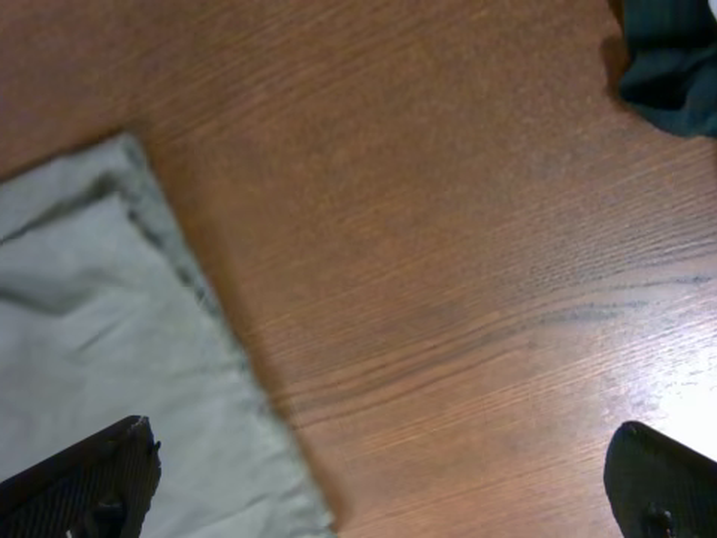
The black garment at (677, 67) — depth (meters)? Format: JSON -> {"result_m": 0.22}
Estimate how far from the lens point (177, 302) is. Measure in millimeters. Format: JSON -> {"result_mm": 286}
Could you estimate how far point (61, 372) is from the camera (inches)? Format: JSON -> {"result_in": 12}
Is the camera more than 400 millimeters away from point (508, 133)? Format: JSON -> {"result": false}
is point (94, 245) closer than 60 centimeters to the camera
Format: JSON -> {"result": true}
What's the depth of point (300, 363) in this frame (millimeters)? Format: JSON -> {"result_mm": 284}
